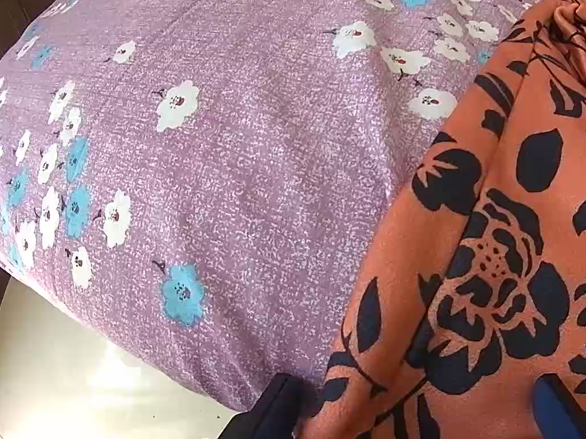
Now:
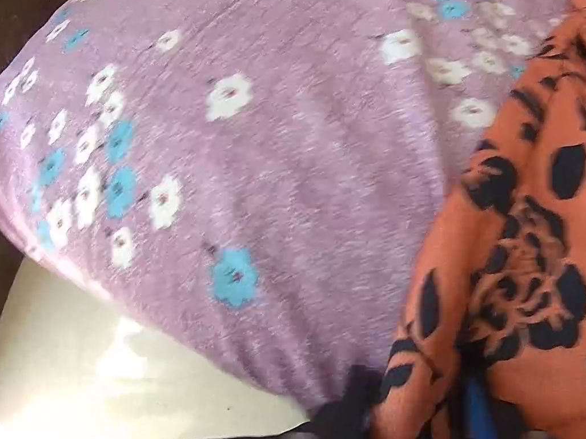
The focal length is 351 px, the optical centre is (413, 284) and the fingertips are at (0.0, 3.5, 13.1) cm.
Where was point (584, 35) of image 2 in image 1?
[557, 17]
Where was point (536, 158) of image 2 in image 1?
[503, 148]
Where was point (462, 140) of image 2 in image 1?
[418, 133]
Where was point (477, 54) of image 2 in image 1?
[440, 42]
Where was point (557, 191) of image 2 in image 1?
[528, 183]
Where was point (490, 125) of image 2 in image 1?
[450, 115]
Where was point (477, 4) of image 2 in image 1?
out of view
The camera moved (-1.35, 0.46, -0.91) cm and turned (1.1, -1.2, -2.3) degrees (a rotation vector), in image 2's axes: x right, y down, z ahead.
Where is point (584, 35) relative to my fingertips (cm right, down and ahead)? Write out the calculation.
In image 1: (557, 17)
Lens distortion: too large to triangulate
Depth by eye ≈ 17.3 cm
Right of the camera ≈ 11.6 cm
Down from the camera ≈ -17.0 cm
Offset = (right, down, depth) - fingertips = (11.6, -17.0, 17.3) - (0.0, 3.5, 13.1) = (11.6, -20.5, 4.2) cm
Would the fingertips close on that exact spot? no
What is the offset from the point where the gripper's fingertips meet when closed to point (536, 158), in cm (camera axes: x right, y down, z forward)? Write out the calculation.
In image 1: (503, 148)
Lens distortion: too large to triangulate
Depth by eye ≈ 14.1 cm
Right of the camera ≈ 5.4 cm
Down from the camera ≈ -5.5 cm
Offset = (right, down, depth) - fingertips = (5.4, -5.5, 14.1) - (0.0, 3.5, 13.1) = (5.4, -9.0, 1.0) cm
Would the fingertips close on that exact spot? no
